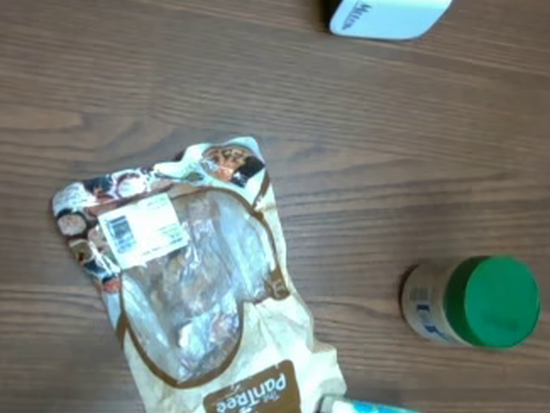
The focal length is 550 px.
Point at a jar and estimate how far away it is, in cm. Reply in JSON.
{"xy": [471, 298], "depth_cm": 37.4}
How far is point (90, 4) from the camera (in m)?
0.39
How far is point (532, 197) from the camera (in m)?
0.50
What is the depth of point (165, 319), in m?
0.38
